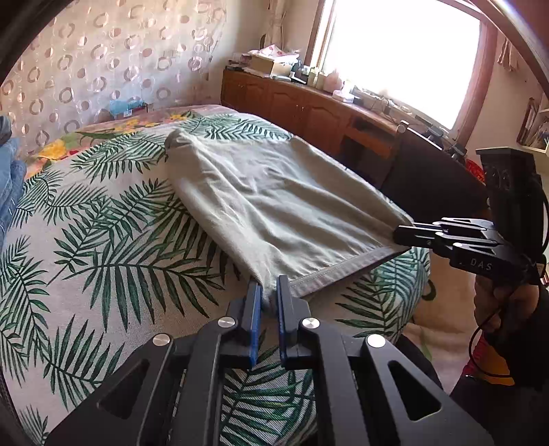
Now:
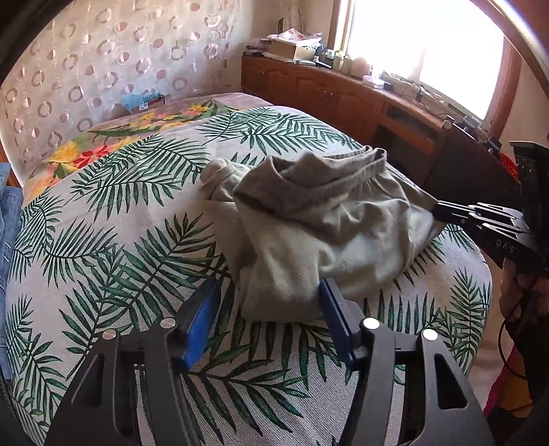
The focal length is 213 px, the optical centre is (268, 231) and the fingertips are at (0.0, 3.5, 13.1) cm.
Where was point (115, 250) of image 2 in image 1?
[105, 199]
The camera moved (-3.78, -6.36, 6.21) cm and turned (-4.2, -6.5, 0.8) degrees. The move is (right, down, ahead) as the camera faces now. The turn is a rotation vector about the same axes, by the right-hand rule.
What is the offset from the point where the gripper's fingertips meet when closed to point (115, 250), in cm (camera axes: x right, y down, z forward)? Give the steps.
Same point in image 1: (105, 199)
Lens distortion: too large to triangulate
Depth by eye ≈ 13.8 cm
Right of the camera ≈ -12.4 cm
Down from the camera ≈ 1.6 cm
From the fingertips = (right, down, depth) - fingertips = (-12.4, 1.6, 13.8) - (0.0, 3.5, 13.1) = (-12.4, -1.9, 0.7) cm
Is that point where the fingertips would close? no
